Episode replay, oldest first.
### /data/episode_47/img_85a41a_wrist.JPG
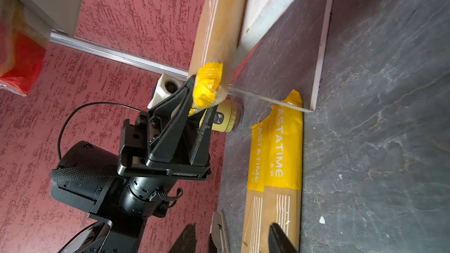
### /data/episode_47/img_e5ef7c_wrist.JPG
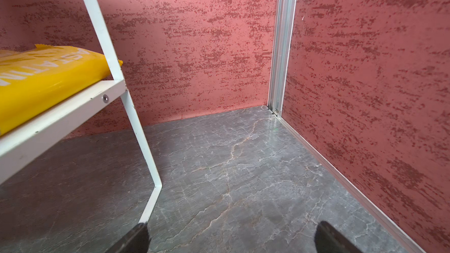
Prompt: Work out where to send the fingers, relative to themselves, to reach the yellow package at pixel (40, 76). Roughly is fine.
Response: Left 6 inches / up 3 inches / forward 3 inches.

